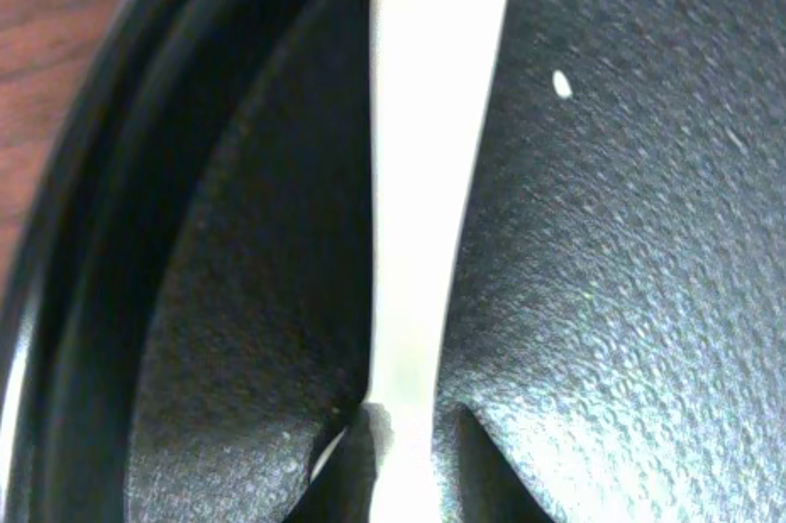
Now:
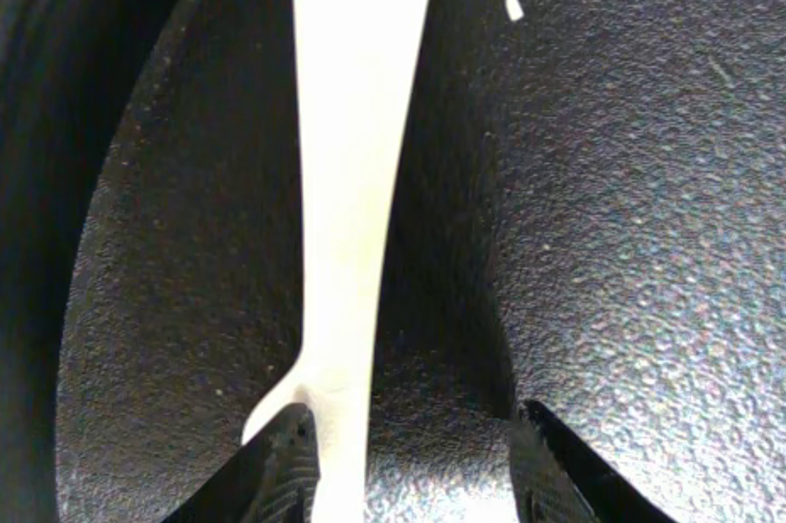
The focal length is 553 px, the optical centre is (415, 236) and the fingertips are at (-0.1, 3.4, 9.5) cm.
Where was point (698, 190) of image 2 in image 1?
[716, 243]
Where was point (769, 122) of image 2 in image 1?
[776, 183]
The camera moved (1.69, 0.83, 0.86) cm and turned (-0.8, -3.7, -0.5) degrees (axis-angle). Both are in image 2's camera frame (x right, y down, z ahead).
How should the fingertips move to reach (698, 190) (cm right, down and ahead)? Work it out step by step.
In image 1: (716, 243)
Lens distortion: small
Without the rotation = (716, 243) rotated by (0.8, 3.7, 0.5) degrees = (764, 238)
Disparity in x = 764 - 698 = 66 px
Pixels from centre = 764 - 415 = 349 px
Depth = (focal length · move right - pixels from centre · move ahead) / disparity = (553 · 1.69 - 349 · 0.86) / 66 = (934.57 - 300.14) / 66 = 634.43 / 66 = 9.6 cm
Right of the camera = (x - centre x) · depth / focal length = (698 - 415) · 9.6 / 553 = 4.9 cm
Down from the camera = (y - centre y) · depth / focal length = (190 - 236) · 9.6 / 553 = -0.8 cm
From the fingertips = (right, down, depth) - fingertips = (4.9, -0.8, 9.6) - (-0.1, 3.4, 9.5) = (5.0, -4.2, 0.1) cm
Between the fingers? no
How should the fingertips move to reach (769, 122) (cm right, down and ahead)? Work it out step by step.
In image 1: (776, 183)
Lens distortion: small
Without the rotation = (776, 183) rotated by (0.8, 3.7, 0.5) degrees = (830, 176)
Disparity in x = 830 - 769 = 61 px
Pixels from centre = 830 - 415 = 415 px
Depth = (focal length · move right - pixels from centre · move ahead) / disparity = (553 · 1.69 - 415 · 0.86) / 61 = (934.57 - 356.9) / 61 = 577.67 / 61 = 9.5 cm
Right of the camera = (x - centre x) · depth / focal length = (769 - 415) · 9.5 / 553 = 6.1 cm
Down from the camera = (y - centre y) · depth / focal length = (122 - 236) · 9.5 / 553 = -2.0 cm
From the fingertips = (right, down, depth) - fingertips = (6.1, -2.0, 9.5) - (-0.1, 3.4, 9.5) = (6.2, -5.4, 0.0) cm
Between the fingers? no
